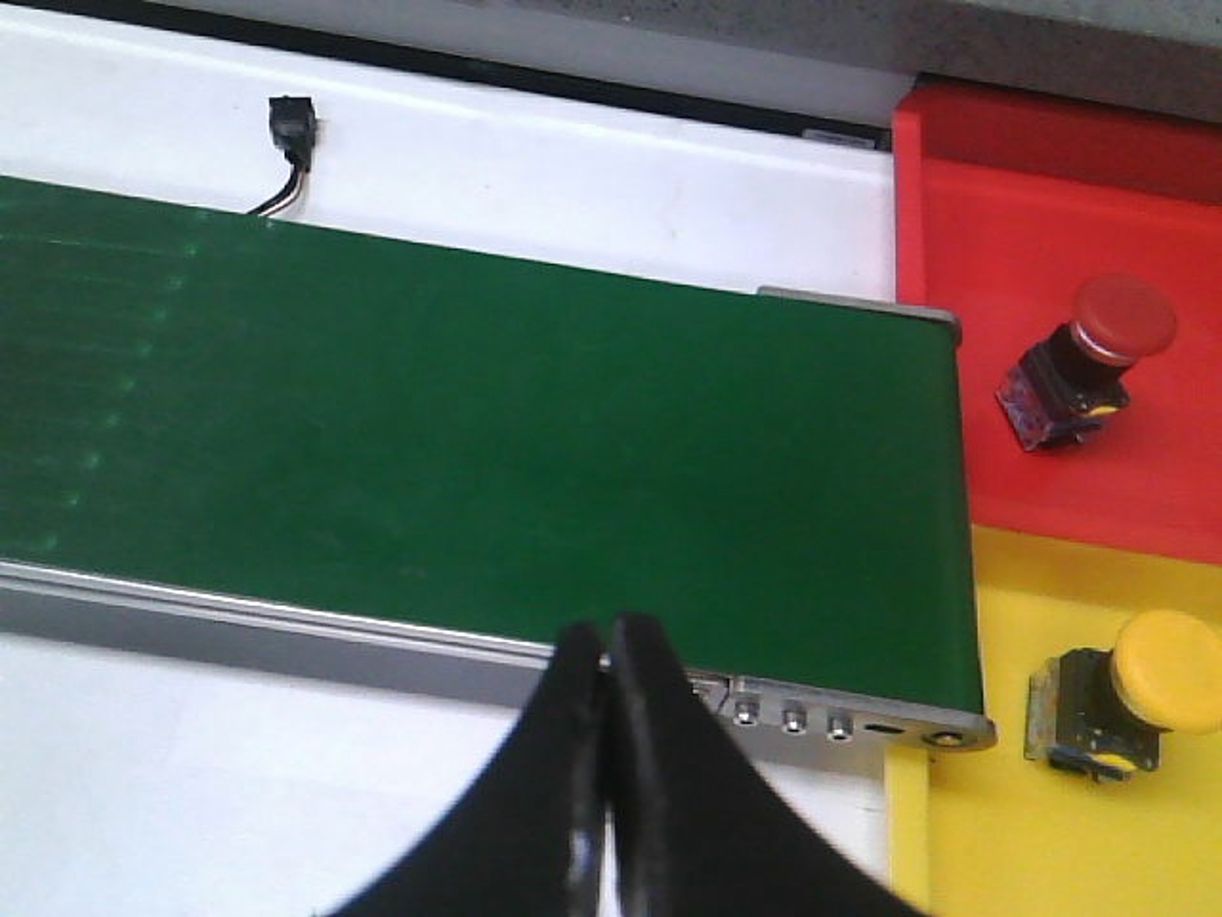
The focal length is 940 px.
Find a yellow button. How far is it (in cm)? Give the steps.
Position in the image: (1137, 694)
Edges: (1166, 610), (1166, 730)
Size in pixels = 730 - 610 = 120 px
Physical size ≈ 3.7 cm
Depth = focal length × physical size / size in pixels = 940 × 3.7 / 120 = 29.0 cm
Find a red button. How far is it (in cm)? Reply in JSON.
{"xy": [1089, 352], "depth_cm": 36.2}
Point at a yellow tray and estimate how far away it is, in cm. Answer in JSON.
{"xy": [1032, 841], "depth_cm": 32.7}
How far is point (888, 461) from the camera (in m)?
0.32
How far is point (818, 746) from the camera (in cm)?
33.2
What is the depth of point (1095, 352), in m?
0.36
